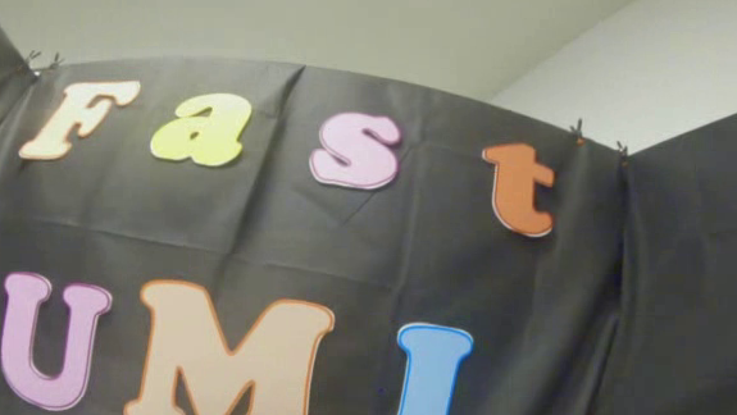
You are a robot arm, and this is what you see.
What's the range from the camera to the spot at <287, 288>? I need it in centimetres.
79 cm.
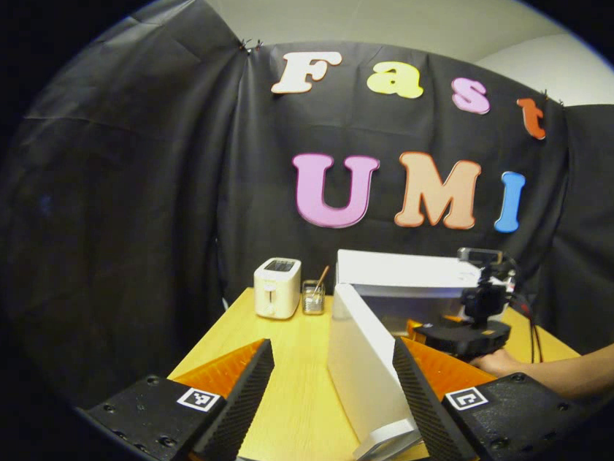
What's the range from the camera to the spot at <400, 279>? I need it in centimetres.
41 cm.
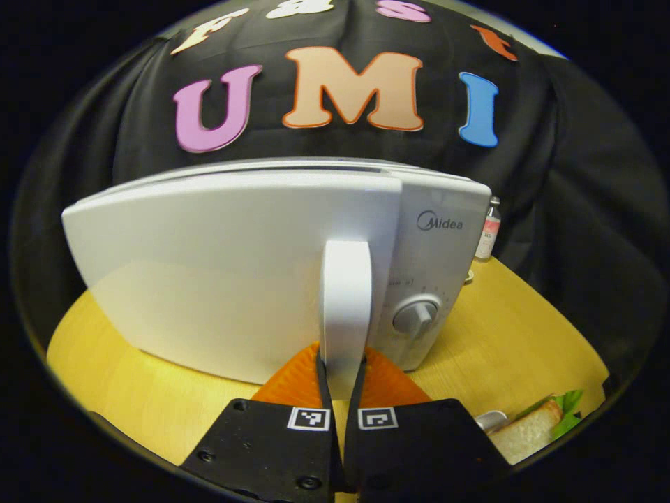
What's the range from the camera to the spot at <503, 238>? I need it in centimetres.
56 cm.
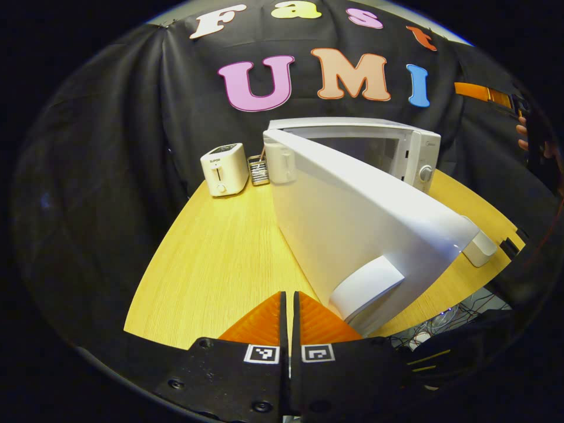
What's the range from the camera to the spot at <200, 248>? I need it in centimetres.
39 cm.
